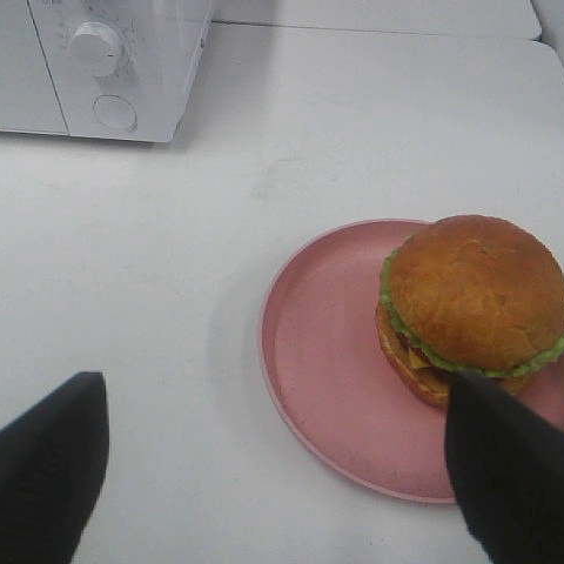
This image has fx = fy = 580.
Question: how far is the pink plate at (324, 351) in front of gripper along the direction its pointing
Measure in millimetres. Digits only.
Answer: 252

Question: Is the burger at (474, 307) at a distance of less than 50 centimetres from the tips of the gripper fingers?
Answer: Yes.

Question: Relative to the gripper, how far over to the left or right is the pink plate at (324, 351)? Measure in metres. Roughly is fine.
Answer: 0.04 right

